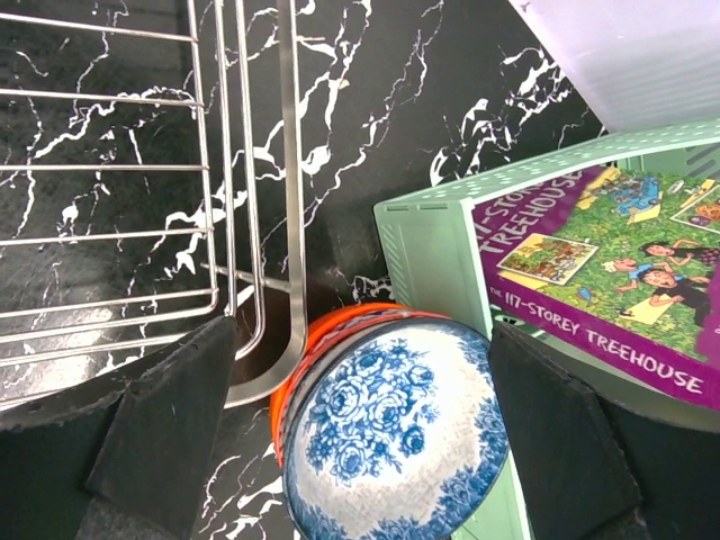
- From the tips of the fingers, how far is it to the blue-and-white bowl @ (396,450)? Give it in cm.
- Approximately 12.6 cm.
